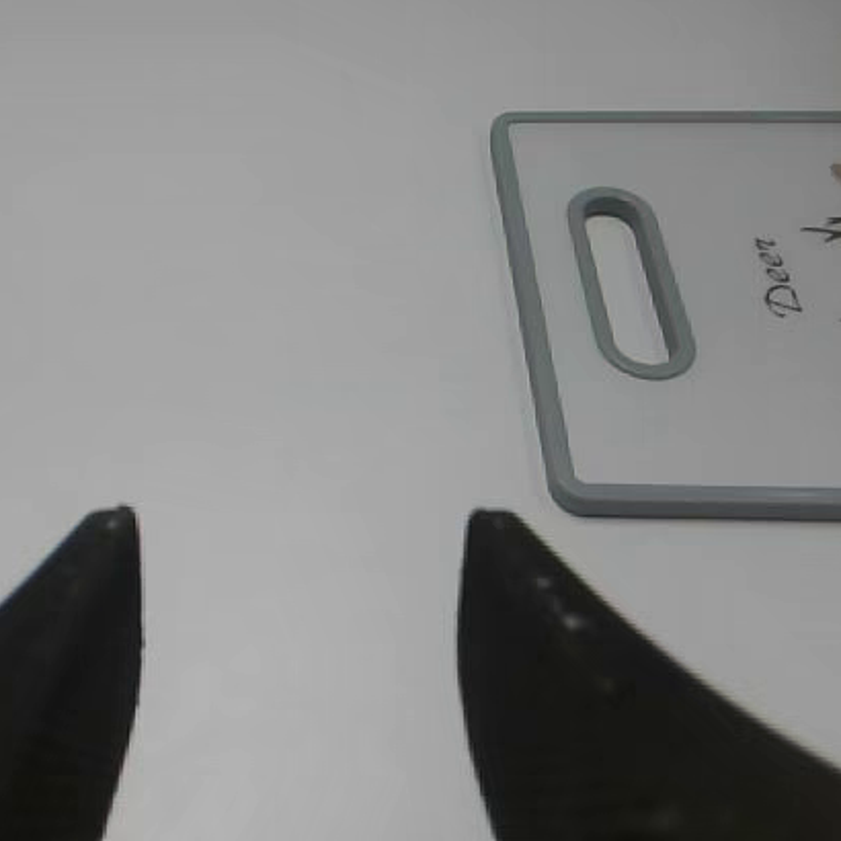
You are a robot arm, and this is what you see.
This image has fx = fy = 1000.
Please report the left/right offset of the board near column 727, row 452 from the gripper. No need to be exact.
Right by 17 centimetres.
From the camera, how far is the board near column 727, row 452? No need to be exact.
39 centimetres.
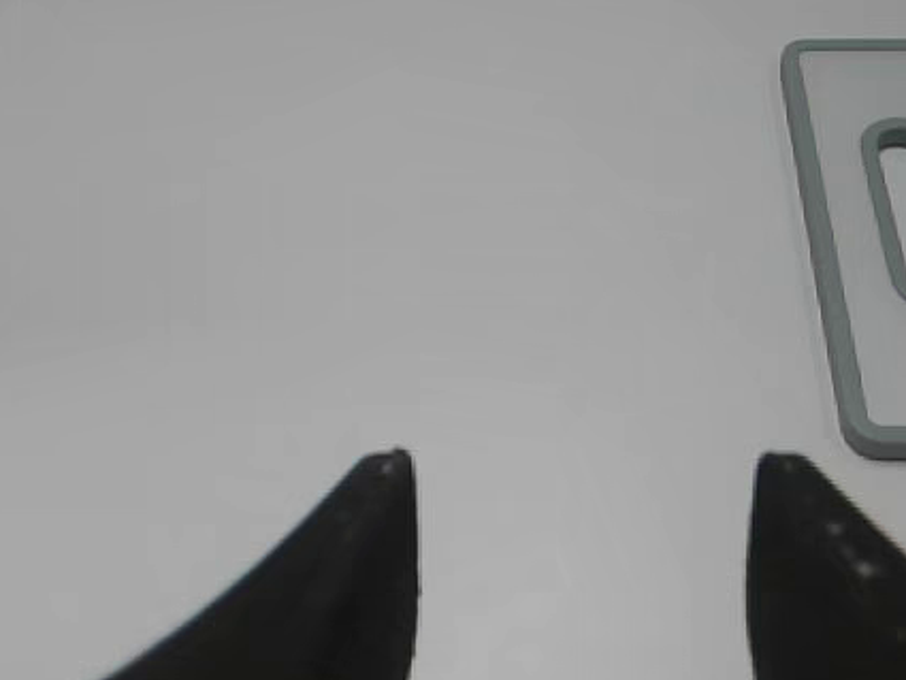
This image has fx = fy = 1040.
Please report the left/right offset of the board near column 826, row 244 from the gripper. No need to be exact.
Right by 11 centimetres.
From the camera, how far is the board near column 826, row 244? No need to be exact.
43 centimetres.
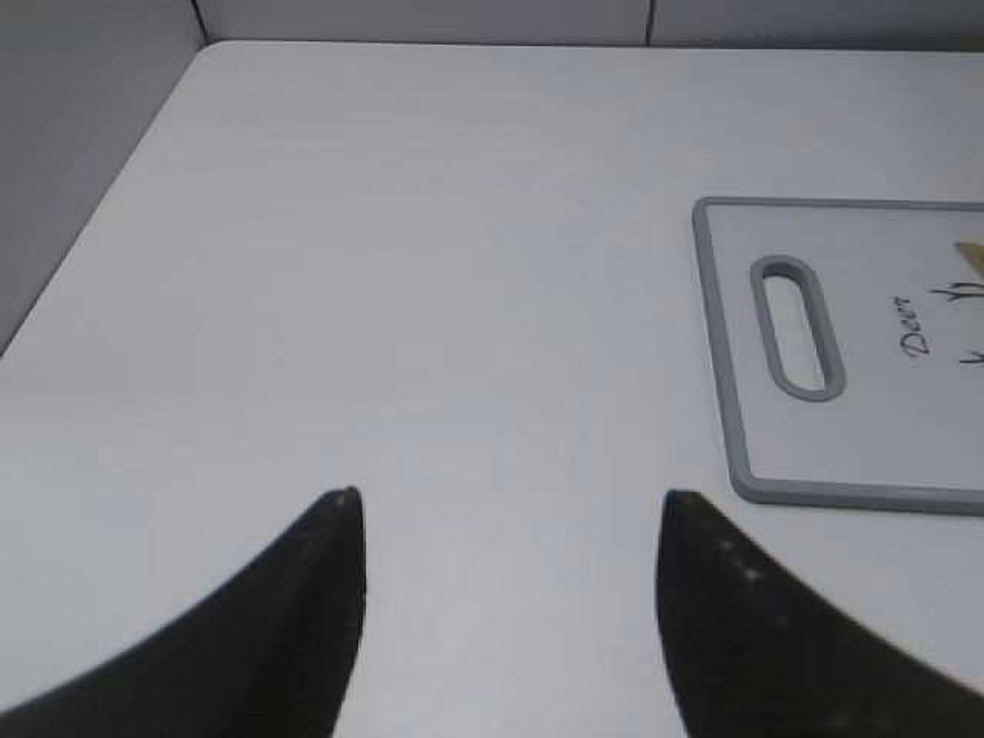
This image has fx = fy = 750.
Please report the left/right offset of the board near column 738, row 446 from the gripper. No need to be exact.
Right by 12 centimetres.
From the camera, how far is the board near column 738, row 446? No need to be exact.
39 centimetres.
